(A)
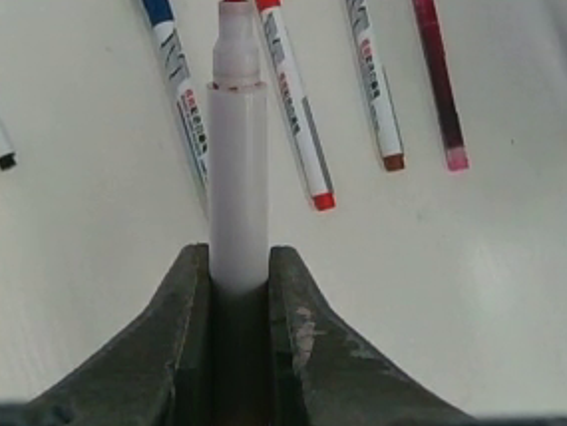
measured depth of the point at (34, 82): 33.2 centimeters
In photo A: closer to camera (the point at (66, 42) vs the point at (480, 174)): the point at (66, 42)
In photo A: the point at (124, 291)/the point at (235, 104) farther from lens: the point at (124, 291)
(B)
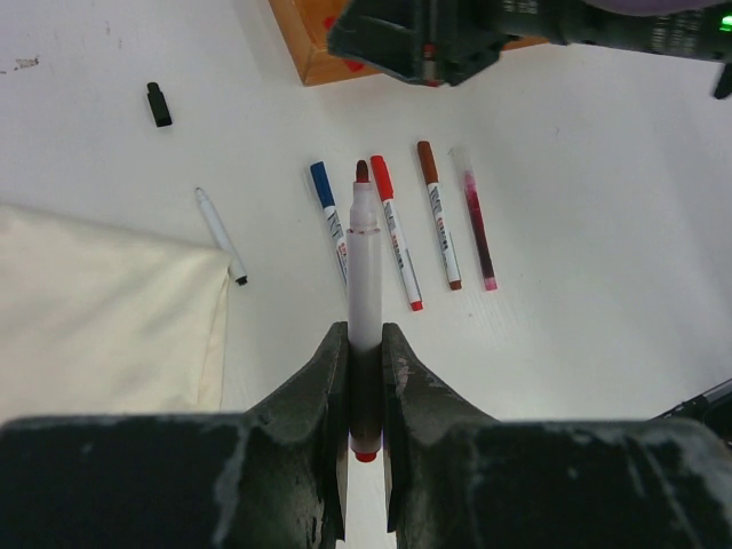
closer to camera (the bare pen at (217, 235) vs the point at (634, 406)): the bare pen at (217, 235)
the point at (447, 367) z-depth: 38.0 centimeters
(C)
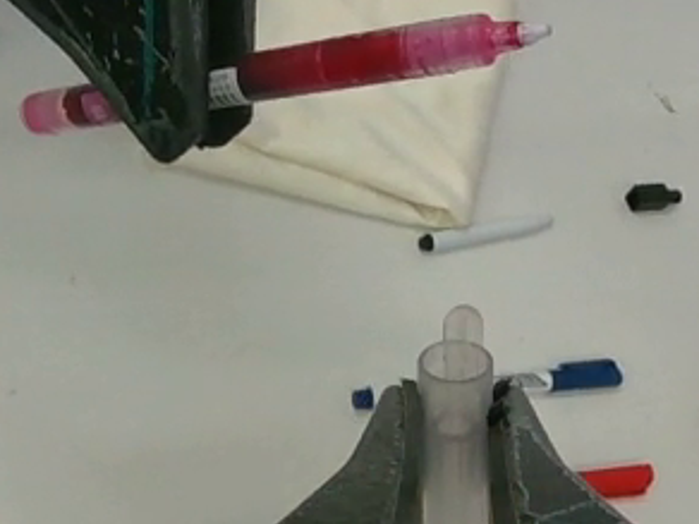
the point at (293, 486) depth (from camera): 39.7 centimeters
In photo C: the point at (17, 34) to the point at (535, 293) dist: 29.5 centimeters
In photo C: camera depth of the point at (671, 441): 45.4 centimeters
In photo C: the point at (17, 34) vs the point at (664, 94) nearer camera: the point at (17, 34)
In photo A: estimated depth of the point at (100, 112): 34.0 centimeters
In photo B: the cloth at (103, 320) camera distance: 29.9 centimeters
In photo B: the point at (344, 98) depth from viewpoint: 40.8 centimeters
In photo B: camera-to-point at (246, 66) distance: 38.6 centimeters
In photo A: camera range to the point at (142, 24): 35.1 centimeters
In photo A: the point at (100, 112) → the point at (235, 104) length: 24.7 centimeters
